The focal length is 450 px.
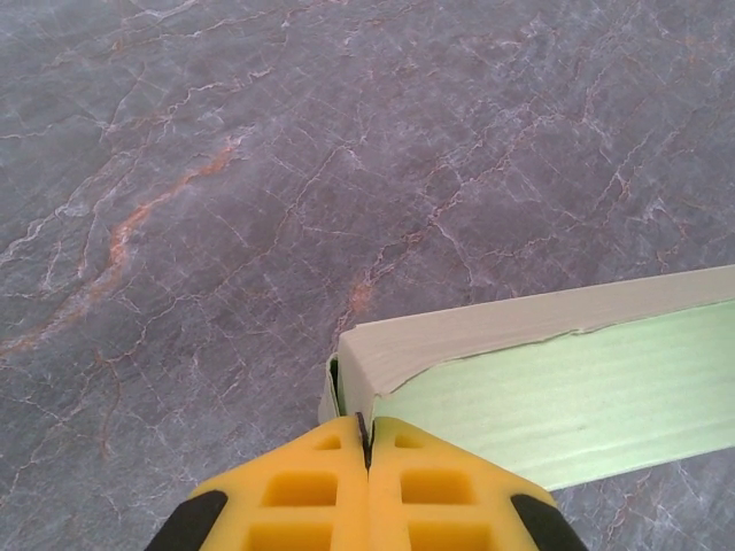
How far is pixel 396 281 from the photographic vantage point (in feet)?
0.76

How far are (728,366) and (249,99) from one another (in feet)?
0.79

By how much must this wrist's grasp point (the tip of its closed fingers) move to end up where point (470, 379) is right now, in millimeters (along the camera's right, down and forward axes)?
(25, -10, 14)

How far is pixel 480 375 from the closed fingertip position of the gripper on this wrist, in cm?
3.3

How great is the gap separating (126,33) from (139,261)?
0.14 m

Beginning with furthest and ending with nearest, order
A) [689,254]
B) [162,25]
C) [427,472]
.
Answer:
[689,254] → [162,25] → [427,472]

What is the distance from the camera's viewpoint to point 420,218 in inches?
9.72

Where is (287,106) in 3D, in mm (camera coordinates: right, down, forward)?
(-42, -96, 253)

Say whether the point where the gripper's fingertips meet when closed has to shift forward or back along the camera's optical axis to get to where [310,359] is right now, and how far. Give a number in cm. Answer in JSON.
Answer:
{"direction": "forward", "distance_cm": 11.3}

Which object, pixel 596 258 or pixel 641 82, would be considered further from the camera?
pixel 641 82

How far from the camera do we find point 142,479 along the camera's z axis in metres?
0.17

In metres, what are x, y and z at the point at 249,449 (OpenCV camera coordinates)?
(-0.047, 0.072, 0.188)

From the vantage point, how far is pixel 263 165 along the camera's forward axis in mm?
236

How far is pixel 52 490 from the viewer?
0.17 metres

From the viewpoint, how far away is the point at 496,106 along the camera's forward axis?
29.0 cm

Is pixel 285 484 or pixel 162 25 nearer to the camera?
pixel 285 484

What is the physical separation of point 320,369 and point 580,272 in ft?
0.53

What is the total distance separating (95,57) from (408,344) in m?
0.24

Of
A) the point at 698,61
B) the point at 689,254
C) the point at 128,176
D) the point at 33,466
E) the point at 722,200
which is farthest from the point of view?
the point at 698,61

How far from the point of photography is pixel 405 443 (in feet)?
0.26

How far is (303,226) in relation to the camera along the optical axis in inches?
9.02

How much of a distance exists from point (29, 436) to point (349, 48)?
0.26 m

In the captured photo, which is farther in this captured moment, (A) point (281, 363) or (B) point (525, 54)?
(B) point (525, 54)

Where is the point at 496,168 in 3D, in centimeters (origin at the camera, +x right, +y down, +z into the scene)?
(8.1, -6.5, 27.2)

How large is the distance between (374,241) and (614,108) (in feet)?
0.71

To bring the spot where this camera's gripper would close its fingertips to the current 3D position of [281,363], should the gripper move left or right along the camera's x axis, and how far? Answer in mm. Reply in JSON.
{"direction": "left", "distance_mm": 37}

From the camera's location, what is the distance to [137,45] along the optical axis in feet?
0.80
